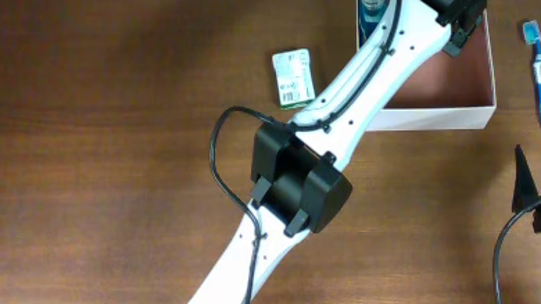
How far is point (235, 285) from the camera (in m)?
0.65
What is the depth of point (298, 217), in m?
0.62
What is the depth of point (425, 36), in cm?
59.5
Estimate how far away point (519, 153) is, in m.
0.76
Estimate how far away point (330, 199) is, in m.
0.57
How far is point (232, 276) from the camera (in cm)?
65.2
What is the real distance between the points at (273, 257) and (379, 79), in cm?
21.5
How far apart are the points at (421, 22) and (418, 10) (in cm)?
1.3
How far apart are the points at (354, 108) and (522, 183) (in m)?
0.25
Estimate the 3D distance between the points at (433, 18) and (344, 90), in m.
0.11
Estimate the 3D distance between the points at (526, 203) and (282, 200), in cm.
27.6
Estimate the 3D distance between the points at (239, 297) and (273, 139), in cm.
18.9
